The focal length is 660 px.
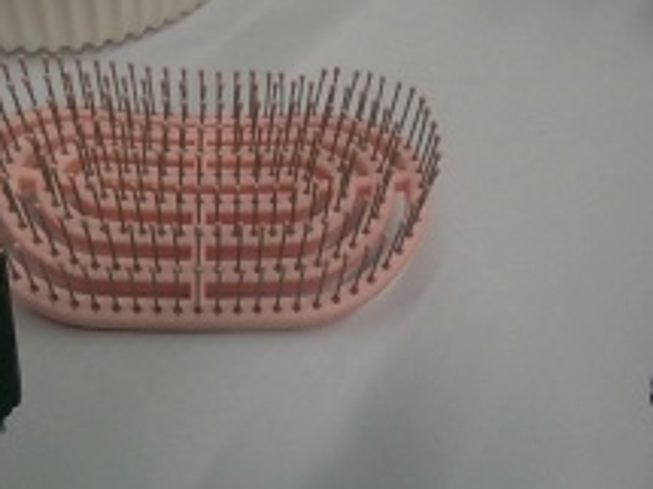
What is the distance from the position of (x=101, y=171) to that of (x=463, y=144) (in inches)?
4.56

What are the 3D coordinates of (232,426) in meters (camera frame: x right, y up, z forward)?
(-0.022, -0.042, 0.151)

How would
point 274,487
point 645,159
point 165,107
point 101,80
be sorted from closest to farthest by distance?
point 274,487 → point 165,107 → point 101,80 → point 645,159

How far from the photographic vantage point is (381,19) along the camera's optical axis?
0.254m

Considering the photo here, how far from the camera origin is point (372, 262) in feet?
0.558

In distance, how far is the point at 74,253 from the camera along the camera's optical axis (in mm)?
156

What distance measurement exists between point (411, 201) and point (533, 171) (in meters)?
0.060

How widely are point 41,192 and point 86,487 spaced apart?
0.234 ft

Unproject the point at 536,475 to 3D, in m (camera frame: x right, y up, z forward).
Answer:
(0.048, -0.053, 0.157)

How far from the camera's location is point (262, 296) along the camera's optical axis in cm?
16.5

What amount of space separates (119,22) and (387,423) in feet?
0.492

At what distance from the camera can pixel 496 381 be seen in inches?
6.68

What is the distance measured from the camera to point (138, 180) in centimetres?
17.0

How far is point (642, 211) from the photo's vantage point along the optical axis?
214 mm

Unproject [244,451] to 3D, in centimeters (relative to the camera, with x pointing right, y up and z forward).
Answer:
(-1.9, -4.7, 14.8)

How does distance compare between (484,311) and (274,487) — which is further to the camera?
(484,311)

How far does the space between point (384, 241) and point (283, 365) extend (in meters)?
0.046

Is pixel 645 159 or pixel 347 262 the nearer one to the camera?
pixel 347 262

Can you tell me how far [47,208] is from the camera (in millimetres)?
157

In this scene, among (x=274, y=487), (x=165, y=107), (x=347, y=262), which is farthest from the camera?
(x=165, y=107)

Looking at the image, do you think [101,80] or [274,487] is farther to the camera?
[101,80]

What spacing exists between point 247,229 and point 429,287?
5.3 cm

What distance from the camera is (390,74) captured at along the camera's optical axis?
0.235 meters
